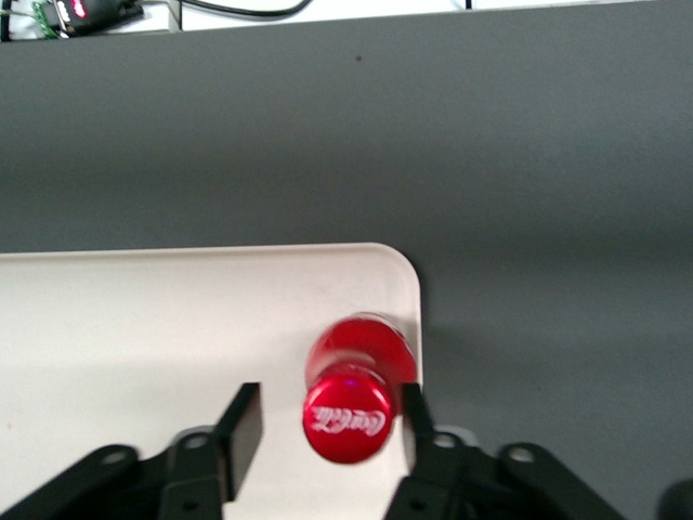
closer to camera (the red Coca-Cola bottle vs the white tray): red Coca-Cola bottle
